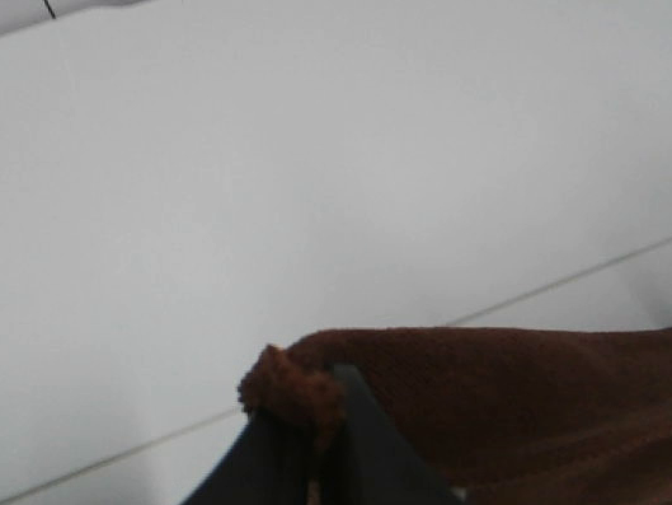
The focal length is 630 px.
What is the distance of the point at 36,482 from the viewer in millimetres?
472

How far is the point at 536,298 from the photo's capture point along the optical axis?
0.525 meters

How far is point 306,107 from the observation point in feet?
2.230

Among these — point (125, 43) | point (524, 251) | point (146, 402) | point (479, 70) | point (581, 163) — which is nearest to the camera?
point (146, 402)

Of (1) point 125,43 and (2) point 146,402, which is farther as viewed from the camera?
(1) point 125,43

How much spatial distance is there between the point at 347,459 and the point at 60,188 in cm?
63.6

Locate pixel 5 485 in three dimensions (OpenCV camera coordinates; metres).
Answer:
(-0.250, 0.176, 0.472)

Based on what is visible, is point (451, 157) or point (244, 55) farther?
point (244, 55)

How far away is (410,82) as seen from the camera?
68.7 centimetres

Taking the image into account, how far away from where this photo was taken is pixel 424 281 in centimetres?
54.4

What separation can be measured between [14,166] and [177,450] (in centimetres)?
38.3

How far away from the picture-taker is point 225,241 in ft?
1.928

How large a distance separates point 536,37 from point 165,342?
0.513 m

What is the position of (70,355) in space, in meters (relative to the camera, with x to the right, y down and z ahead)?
(-0.227, 0.088, 0.532)

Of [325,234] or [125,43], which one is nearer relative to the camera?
[325,234]

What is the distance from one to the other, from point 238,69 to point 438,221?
316 millimetres

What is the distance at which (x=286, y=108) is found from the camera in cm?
68.1

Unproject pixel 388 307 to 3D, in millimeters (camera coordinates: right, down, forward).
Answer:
(44, 46, 532)

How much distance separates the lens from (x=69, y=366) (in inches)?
20.69

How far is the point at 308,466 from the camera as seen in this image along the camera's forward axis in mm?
101

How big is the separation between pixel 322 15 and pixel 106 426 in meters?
0.534

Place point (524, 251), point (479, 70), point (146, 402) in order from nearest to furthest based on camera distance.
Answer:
point (146, 402) → point (524, 251) → point (479, 70)

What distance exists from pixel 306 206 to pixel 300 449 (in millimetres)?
518
